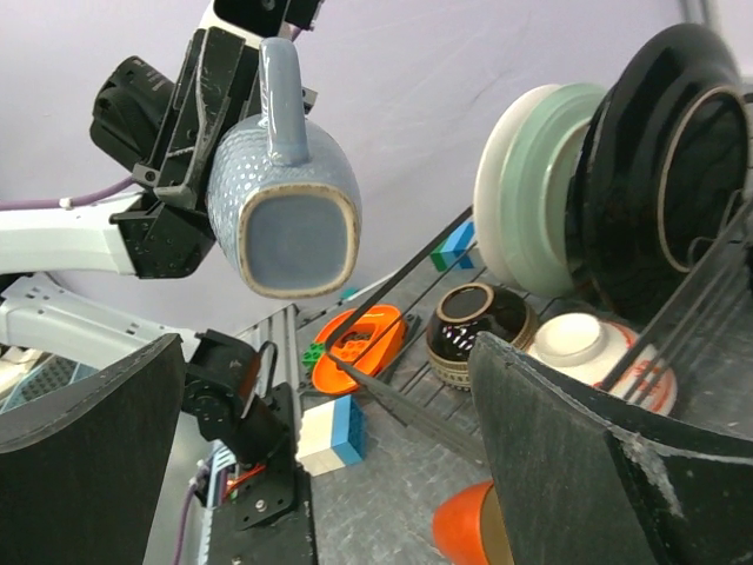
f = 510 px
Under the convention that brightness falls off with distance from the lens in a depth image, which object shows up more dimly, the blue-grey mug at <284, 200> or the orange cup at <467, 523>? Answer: the orange cup
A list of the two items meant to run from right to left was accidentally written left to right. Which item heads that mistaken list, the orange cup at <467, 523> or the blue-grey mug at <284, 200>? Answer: the blue-grey mug
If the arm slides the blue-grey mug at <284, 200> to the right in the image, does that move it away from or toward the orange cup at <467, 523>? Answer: toward
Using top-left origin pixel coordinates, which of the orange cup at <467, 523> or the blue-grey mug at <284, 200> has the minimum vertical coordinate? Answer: the blue-grey mug
